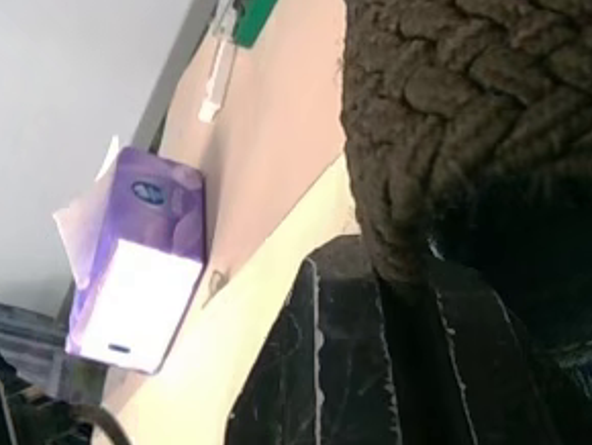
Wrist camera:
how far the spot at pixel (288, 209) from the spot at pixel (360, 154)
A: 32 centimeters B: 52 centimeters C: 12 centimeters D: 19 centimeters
A

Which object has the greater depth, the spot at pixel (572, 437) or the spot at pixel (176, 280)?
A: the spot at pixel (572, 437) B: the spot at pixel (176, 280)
B

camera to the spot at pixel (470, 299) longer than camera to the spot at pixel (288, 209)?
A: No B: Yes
A

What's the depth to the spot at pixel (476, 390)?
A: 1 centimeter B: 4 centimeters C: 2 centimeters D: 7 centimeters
D

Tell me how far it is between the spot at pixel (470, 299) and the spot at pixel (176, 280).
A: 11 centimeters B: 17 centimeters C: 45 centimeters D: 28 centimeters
C

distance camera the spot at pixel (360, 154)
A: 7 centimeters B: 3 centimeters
A

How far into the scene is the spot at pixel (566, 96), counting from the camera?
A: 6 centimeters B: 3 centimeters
A

